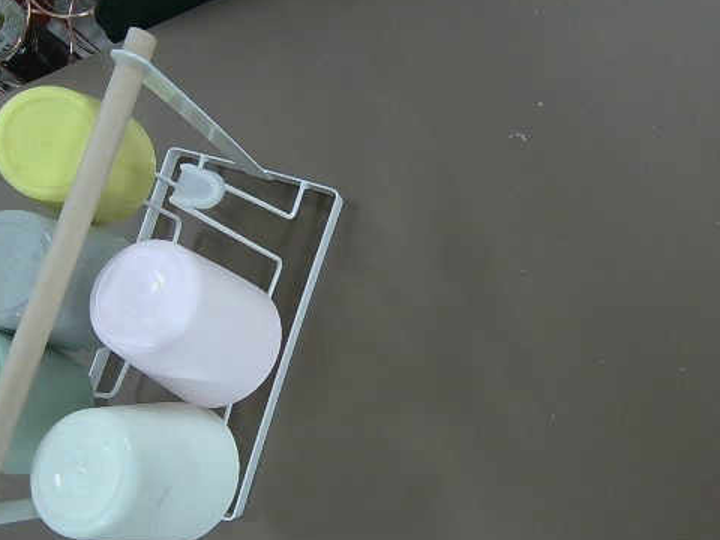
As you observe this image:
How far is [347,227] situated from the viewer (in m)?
0.48

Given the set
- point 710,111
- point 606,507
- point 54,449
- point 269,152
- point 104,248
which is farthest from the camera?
point 269,152

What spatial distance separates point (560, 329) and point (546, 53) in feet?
0.62

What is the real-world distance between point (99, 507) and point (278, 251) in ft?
0.74

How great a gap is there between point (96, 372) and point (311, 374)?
15.0 centimetres

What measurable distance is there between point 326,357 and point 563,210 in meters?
0.18

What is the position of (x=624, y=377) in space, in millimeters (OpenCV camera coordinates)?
(165, 67, 426)

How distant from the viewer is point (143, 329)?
0.32 meters

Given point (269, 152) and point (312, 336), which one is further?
point (269, 152)

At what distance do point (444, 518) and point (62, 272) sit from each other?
0.27 metres

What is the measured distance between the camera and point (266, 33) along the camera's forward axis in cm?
52.5

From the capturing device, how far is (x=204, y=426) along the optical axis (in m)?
0.37

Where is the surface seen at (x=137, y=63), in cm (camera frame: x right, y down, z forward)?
(-10.4, -9.6, 33.5)

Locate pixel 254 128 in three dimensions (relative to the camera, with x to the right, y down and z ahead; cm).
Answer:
(-7.6, -10.2, 51.2)

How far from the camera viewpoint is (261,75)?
0.52m

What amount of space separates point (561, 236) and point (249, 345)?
217 mm

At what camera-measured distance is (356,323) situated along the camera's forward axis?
18.43 inches

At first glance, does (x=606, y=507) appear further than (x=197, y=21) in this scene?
No

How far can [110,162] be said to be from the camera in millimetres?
335

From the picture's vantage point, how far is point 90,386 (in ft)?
1.38

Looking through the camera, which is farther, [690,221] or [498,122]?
[498,122]

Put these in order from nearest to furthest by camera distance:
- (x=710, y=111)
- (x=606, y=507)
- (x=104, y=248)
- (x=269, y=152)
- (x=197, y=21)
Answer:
(x=104, y=248) < (x=606, y=507) < (x=710, y=111) < (x=269, y=152) < (x=197, y=21)

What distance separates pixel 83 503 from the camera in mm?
307
